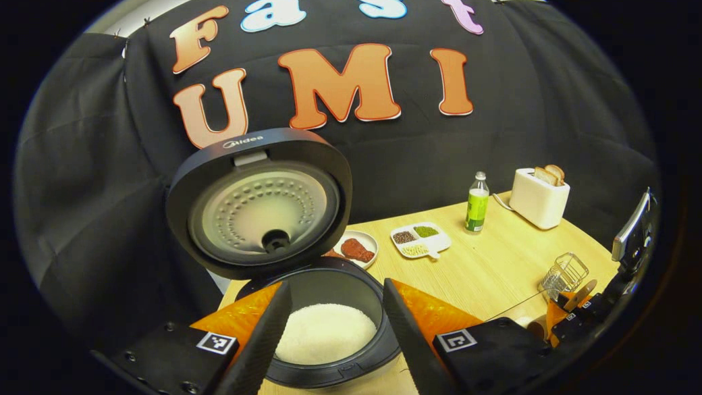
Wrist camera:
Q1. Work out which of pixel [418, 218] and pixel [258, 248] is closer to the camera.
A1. pixel [258, 248]

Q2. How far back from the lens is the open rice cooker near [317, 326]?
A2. 32.0 centimetres

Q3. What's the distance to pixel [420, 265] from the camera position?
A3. 52.2 centimetres

